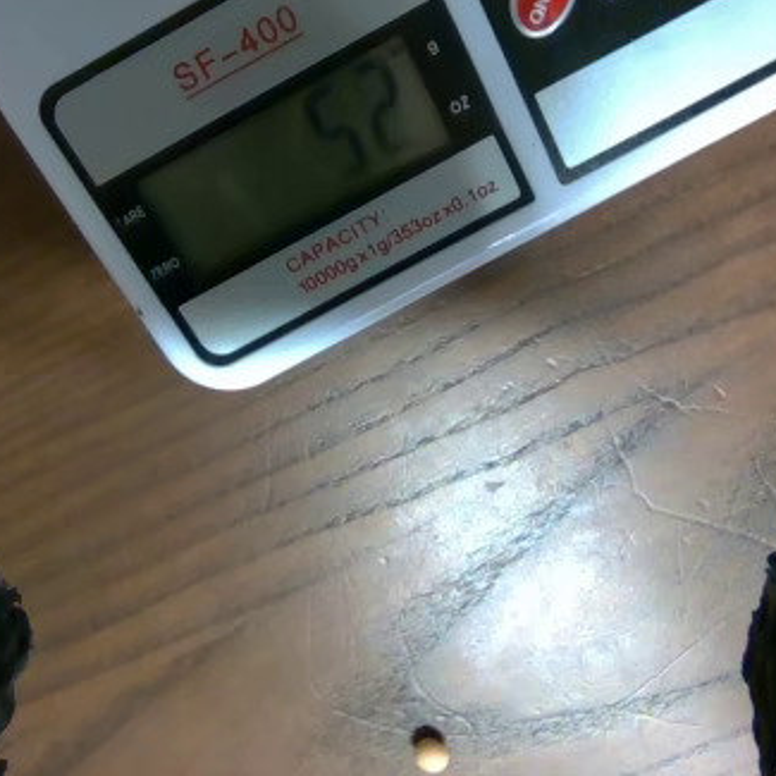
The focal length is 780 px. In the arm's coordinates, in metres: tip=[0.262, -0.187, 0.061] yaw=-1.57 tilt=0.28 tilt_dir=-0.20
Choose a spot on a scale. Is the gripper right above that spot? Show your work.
Scale: at (325, 99)
Going straight down, the gripper lands at: (368, 440)
Error right in the image ≈ -0.009 m
Error up in the image ≈ 0.068 m
Image right, in the arm's axes = (cos(yaw), sin(yaw)) = (cos(-1.57), sin(-1.57)) = (0.001, -1.000)
Image up, in the arm's axes = (-sin(yaw), cos(yaw)) = (1.000, 0.001)
Move = error right × image right + error up × image up = -0.009 × (0.001, -1.000) + 0.068 × (1.000, 0.001) = (0.068, 0.009) m
Target = tip + move = (0.262, -0.187) + (0.068, 0.009) = (0.330, -0.178) m
Length of the move = √(0.068² + 0.009²) = 0.069 m
Lined up (within 0.02 m)? 0.069 ≥ 0.02, so no
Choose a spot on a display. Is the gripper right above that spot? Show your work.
Display: at (261, 182)
Going straight down, the gripper lands at: (368, 440)
Error right in the image ≈ -0.020 m
Error up in the image ≈ 0.053 m
Image right, in the arm's axes = (cos(yaw), sin(yaw)) = (cos(-1.57), sin(-1.57)) = (0.001, -1.000)
Image up, in the arm's axes = (-sin(yaw), cos(yaw)) = (1.000, 0.001)
Move = error right × image right + error up × image up = -0.020 × (0.001, -1.000) + 0.053 × (1.000, 0.001) = (0.053, 0.020) m
Target = tip + move = (0.262, -0.187) + (0.053, 0.020) = (0.315, -0.167) m
Length of the move = √(0.053² + 0.020²) = 0.057 m
Lined up (within 0.02 m)? 0.057 ≥ 0.02, so no
